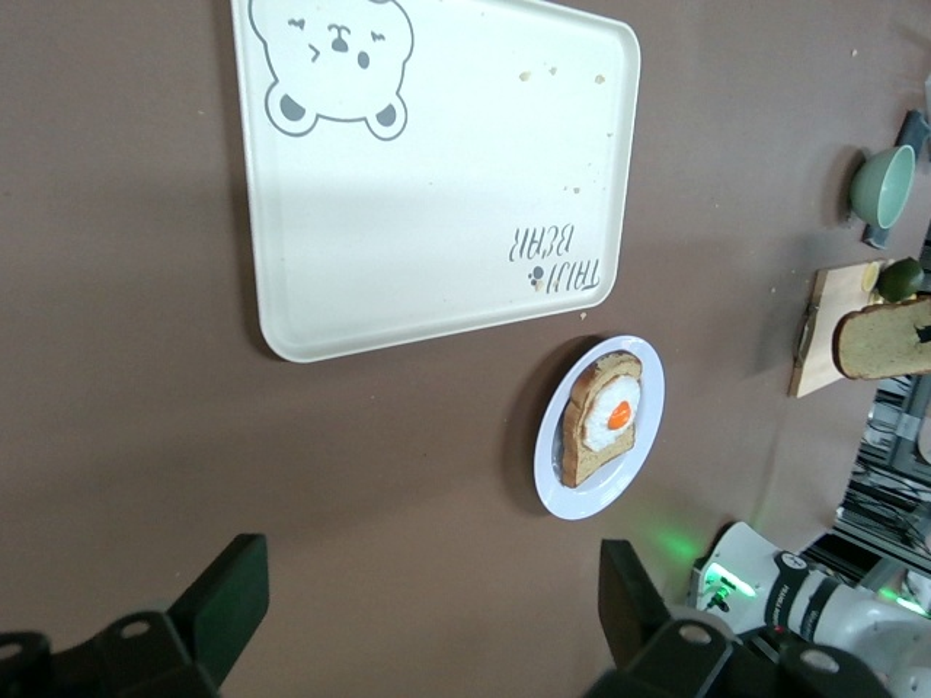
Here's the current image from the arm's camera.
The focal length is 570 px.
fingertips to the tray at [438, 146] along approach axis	11.5 inches.
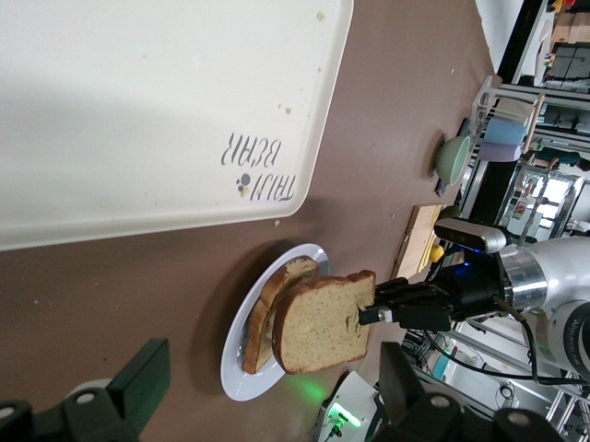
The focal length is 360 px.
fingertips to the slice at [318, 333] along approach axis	10.0 inches.
